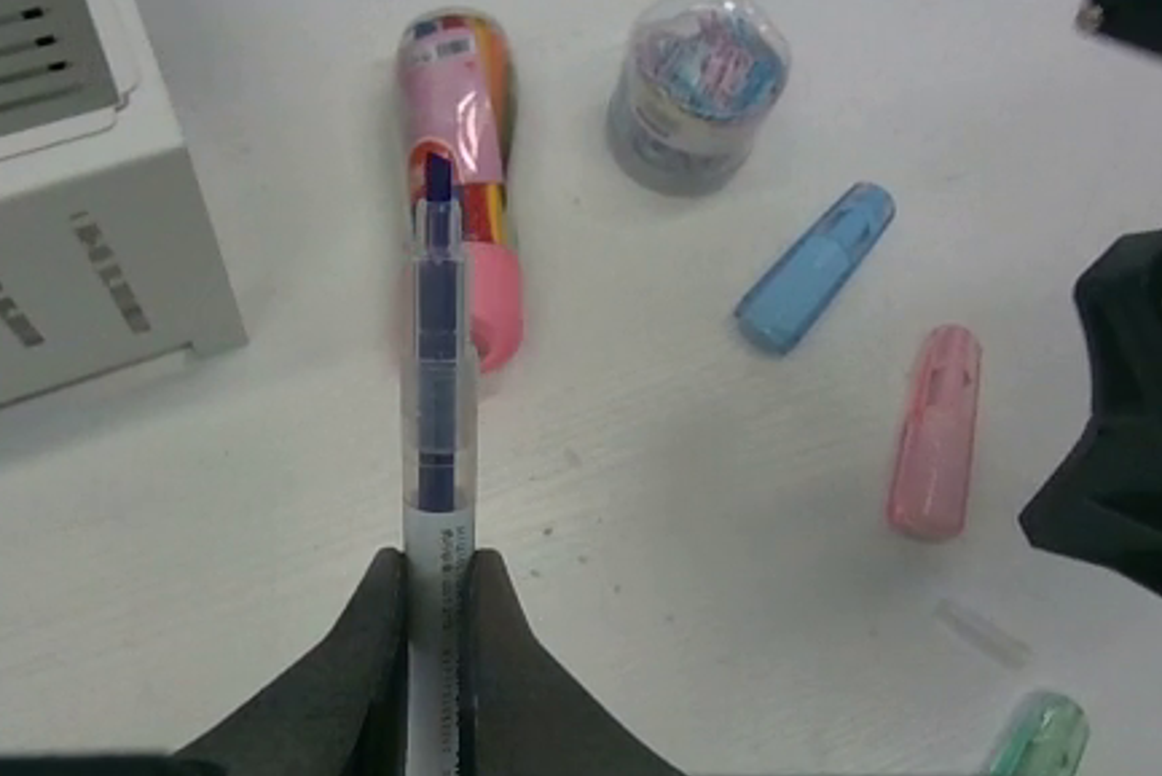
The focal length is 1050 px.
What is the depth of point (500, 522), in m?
0.374
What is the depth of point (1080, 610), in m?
0.381
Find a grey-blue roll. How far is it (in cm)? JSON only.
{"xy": [699, 87], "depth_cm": 37.8}
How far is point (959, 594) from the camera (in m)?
0.380
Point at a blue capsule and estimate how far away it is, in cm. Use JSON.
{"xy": [814, 269], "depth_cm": 39.7}
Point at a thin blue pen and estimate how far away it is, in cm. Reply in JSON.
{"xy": [436, 379], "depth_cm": 13.1}
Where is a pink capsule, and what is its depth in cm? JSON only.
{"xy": [935, 428], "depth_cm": 38.5}
